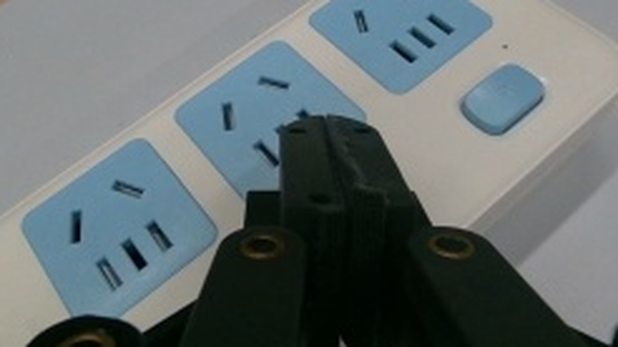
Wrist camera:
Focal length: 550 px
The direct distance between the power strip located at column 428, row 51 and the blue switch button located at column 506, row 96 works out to 2.2 cm.
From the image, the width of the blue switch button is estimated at 1.2 cm.
